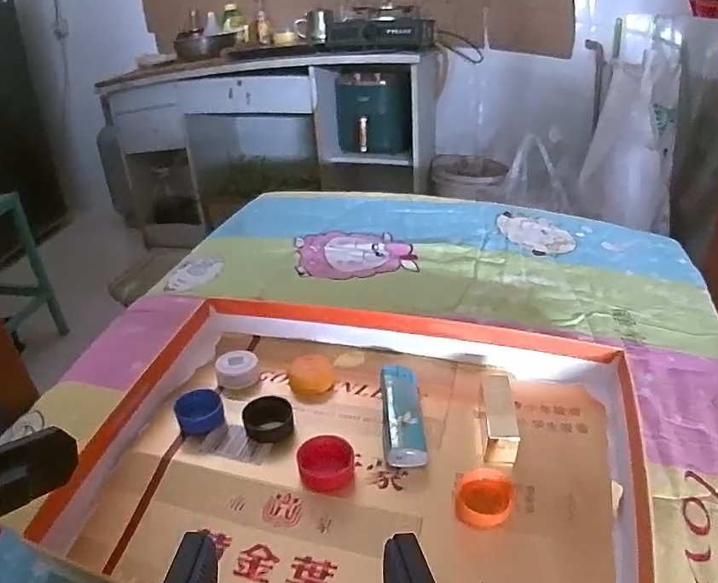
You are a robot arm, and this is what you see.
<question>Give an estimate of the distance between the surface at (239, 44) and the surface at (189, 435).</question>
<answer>177.6 cm</answer>
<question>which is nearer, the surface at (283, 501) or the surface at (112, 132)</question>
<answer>the surface at (283, 501)</answer>
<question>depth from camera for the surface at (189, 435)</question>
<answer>29.3 cm</answer>
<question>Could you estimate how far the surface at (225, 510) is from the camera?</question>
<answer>24.9 cm</answer>
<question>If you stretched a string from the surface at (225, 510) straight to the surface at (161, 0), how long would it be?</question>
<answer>245.6 cm</answer>
